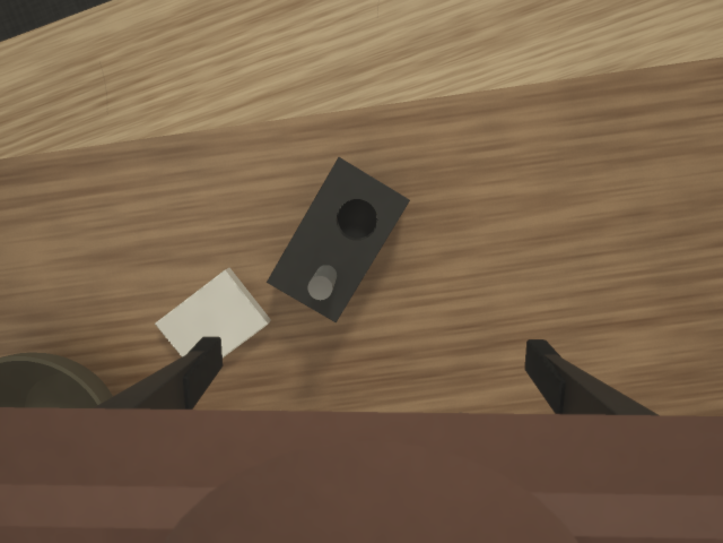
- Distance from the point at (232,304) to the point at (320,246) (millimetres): 66mm
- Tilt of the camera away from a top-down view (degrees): 9 degrees
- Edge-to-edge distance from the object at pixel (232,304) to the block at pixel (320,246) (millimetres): 19mm
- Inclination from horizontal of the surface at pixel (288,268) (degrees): 0 degrees
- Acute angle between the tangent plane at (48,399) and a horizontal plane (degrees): 0 degrees
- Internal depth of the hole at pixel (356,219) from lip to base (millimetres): 15mm
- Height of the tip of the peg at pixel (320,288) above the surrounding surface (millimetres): 35mm
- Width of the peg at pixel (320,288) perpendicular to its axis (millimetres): 11mm
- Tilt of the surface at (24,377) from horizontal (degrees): 43 degrees
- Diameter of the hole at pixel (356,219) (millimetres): 21mm
